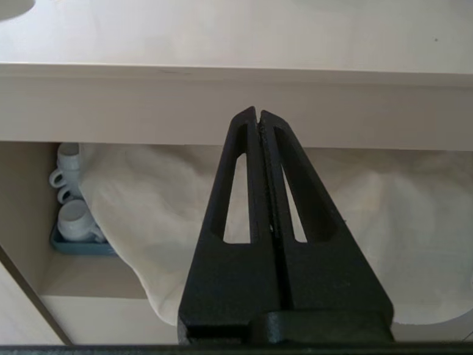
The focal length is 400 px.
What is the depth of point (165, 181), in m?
0.669
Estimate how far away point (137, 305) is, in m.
0.712
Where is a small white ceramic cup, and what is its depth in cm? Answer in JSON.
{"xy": [78, 227], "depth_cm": 71.9}
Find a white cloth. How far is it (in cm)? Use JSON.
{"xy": [406, 193], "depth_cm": 63.0}
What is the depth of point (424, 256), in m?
0.676
